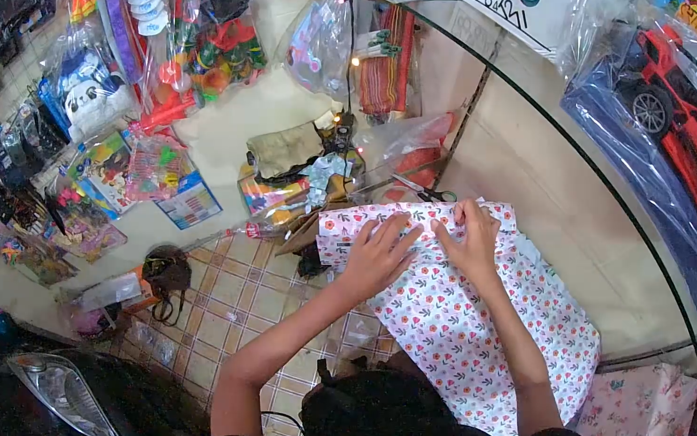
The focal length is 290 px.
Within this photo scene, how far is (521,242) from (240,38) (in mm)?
815

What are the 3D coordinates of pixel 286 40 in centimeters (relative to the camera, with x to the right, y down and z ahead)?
(-17.6, -46.9, 65.7)

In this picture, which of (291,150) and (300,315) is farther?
(291,150)

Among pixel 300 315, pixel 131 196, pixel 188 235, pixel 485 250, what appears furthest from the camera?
pixel 188 235

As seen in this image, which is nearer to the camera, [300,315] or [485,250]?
[485,250]

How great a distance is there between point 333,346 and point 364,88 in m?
1.186

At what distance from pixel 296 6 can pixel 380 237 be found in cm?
75.0

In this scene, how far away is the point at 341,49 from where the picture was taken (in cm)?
57.4

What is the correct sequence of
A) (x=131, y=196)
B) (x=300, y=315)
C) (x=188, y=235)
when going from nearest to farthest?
(x=300, y=315) → (x=131, y=196) → (x=188, y=235)

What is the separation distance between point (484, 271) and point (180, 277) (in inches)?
61.51

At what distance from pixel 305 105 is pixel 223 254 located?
97.6 centimetres

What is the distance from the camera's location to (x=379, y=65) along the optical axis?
54.3 centimetres

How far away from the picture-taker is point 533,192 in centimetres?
47.5

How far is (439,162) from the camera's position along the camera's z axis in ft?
2.294

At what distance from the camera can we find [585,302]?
42.5cm

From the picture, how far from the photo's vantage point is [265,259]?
151.7cm

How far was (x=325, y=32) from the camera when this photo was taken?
22.02 inches

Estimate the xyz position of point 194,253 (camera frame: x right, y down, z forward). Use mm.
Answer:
(-870, 217, 1469)

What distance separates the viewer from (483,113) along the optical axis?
476 millimetres

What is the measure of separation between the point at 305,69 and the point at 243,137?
1706 millimetres

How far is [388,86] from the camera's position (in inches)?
21.25

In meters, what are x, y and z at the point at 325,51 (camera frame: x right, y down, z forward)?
(-0.060, -0.385, 0.596)
